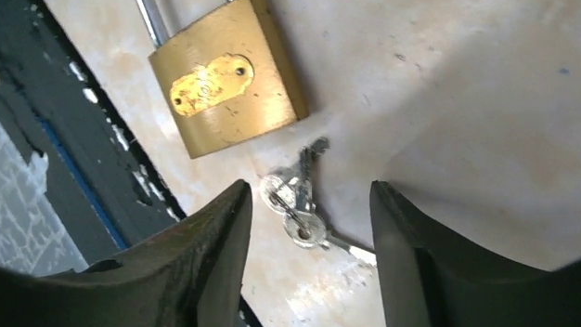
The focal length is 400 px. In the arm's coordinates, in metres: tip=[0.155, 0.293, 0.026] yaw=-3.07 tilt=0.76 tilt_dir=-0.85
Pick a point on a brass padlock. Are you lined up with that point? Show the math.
Brass padlock: at (225, 89)
Spot straight below the gripper: (332, 173)
Gap right in the image ≈ -0.038 m
Gap up in the image ≈ 0.033 m
Image right, in the arm's axes = (cos(yaw), sin(yaw)) = (cos(-3.07), sin(-3.07)) = (-0.997, -0.072)
Image up, in the arm's axes = (-sin(yaw), cos(yaw)) = (0.072, -0.997)
Move = gap right * image right + gap up * image up = -0.038 * (-0.997, -0.072) + 0.033 * (0.072, -0.997) = (0.040, -0.030) m
Goal = tip + move = (0.155, 0.293) + (0.040, -0.030) = (0.195, 0.263) m
Length of the move = sqrt(0.040^2 + (-0.030)^2) = 0.050 m
Lined up (within 0.02 m)? 0.050 >= 0.02, so no
